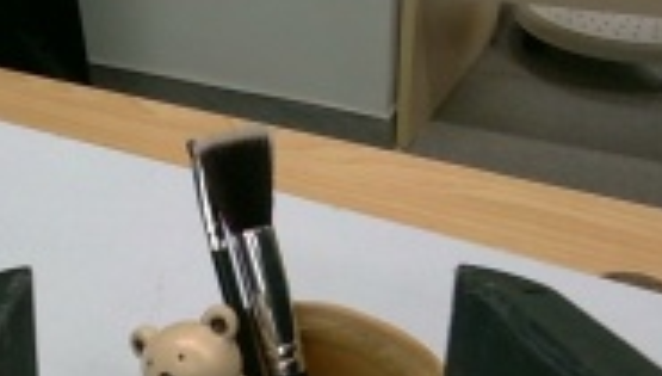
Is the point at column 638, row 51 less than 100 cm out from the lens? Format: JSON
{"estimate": false}
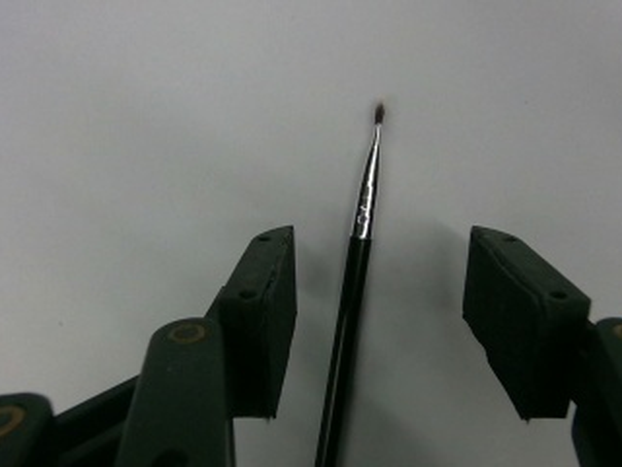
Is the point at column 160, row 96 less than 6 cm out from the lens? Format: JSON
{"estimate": false}
